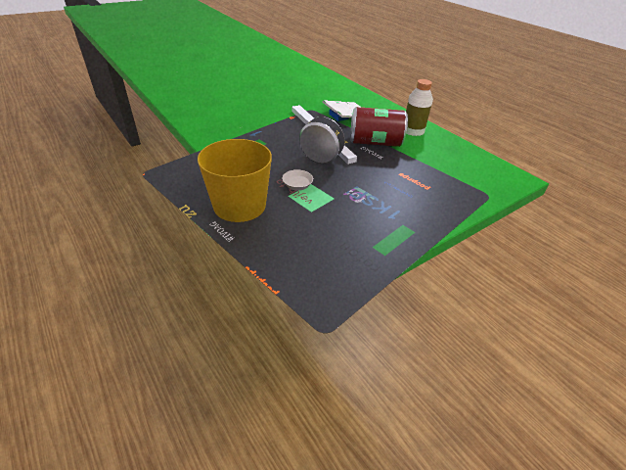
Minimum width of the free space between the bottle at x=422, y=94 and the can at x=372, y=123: 0.03 meters
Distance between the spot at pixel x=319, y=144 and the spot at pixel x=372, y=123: 0.13 meters
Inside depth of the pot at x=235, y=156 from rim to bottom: 0.09 meters
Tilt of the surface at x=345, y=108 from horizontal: 13 degrees
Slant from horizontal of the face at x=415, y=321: 0 degrees
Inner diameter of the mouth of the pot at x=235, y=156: 0.11 meters
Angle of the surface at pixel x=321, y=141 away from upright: 0 degrees
